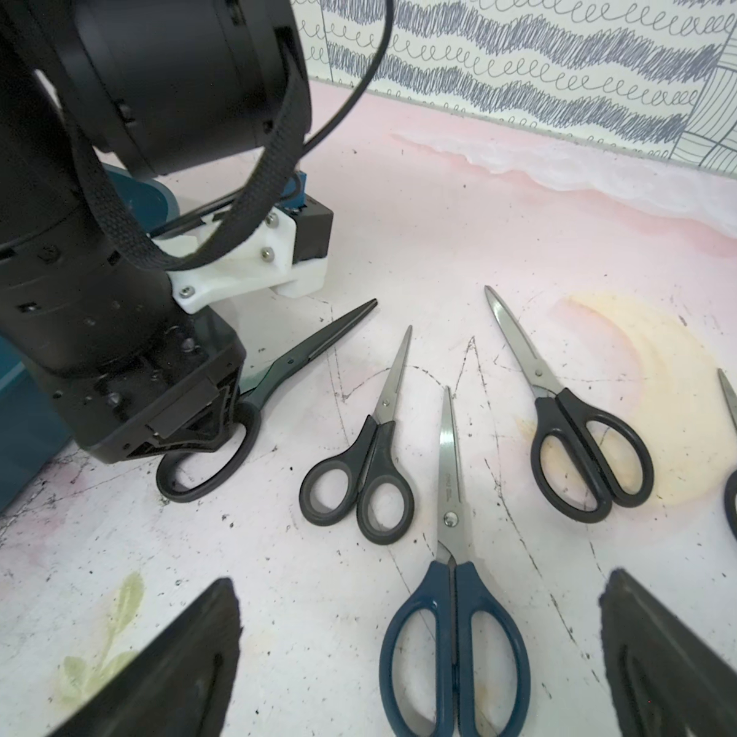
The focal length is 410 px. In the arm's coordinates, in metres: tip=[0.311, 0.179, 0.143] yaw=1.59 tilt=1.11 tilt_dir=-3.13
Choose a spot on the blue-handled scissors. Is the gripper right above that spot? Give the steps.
Blue-handled scissors: pixel (451, 592)
Going straight down, the gripper lands at: (415, 646)
Error right in the picture ~ 0.017 m
Error up in the picture ~ 0.021 m
Picture right, in the arm's axes = (cos(yaw), sin(yaw)) = (cos(1.59), sin(1.59)) = (-0.019, 1.000)
Picture up, in the arm's axes = (-sin(yaw), cos(yaw)) = (-1.000, -0.019)
Move = error right * picture right + error up * picture up = 0.017 * (-0.019, 1.000) + 0.021 * (-1.000, -0.019) = (-0.021, 0.017) m
Goal = tip + move = (0.311, 0.179) + (-0.021, 0.017) = (0.290, 0.196) m
Length of the move = sqrt((-0.021)**2 + 0.017**2) = 0.027 m
Lined up (within 0.02 m)? 0.027 >= 0.02, so no
